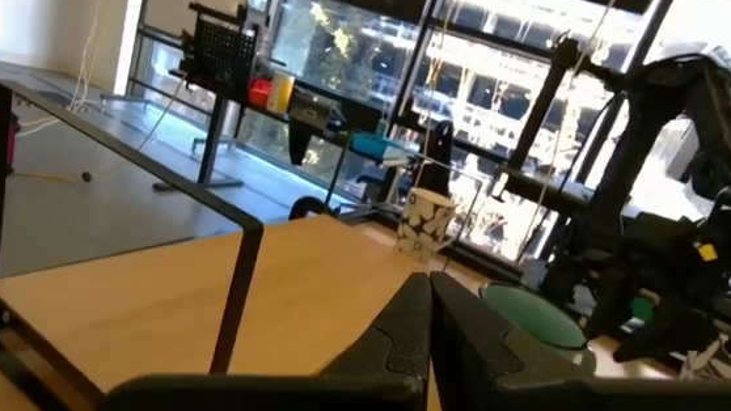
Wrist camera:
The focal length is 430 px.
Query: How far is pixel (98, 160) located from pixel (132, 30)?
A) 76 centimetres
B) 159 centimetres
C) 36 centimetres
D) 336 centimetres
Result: B) 159 centimetres
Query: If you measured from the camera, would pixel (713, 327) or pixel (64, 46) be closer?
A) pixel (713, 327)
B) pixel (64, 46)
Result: A) pixel (713, 327)
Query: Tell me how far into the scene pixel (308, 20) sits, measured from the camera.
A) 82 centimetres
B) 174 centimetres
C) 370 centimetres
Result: C) 370 centimetres
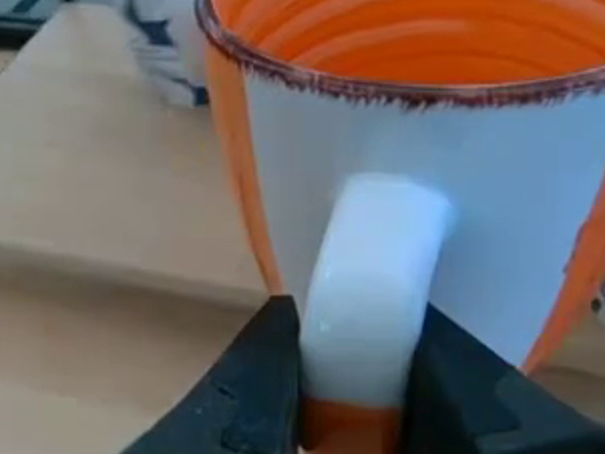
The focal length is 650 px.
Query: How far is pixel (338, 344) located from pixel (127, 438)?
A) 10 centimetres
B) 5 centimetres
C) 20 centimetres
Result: C) 20 centimetres
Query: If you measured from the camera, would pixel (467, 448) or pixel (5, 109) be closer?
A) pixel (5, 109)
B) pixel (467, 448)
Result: B) pixel (467, 448)
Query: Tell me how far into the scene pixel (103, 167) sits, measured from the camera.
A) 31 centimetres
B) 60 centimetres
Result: A) 31 centimetres
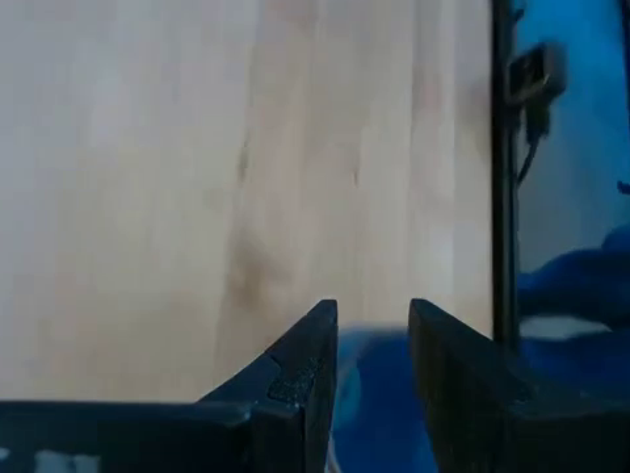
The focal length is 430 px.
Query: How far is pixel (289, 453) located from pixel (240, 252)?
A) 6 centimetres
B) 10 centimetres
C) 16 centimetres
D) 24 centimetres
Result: D) 24 centimetres
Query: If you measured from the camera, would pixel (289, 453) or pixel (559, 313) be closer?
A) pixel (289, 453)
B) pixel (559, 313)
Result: A) pixel (289, 453)
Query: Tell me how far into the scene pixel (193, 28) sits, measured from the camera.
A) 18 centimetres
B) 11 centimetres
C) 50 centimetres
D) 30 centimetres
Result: D) 30 centimetres
